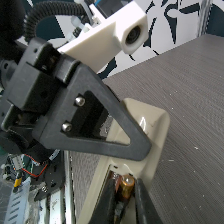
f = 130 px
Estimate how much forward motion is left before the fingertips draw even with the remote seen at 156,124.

25 millimetres

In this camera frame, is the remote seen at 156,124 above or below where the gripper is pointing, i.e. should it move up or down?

Up

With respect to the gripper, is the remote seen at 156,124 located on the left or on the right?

Right

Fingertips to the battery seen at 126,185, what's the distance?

4 millimetres

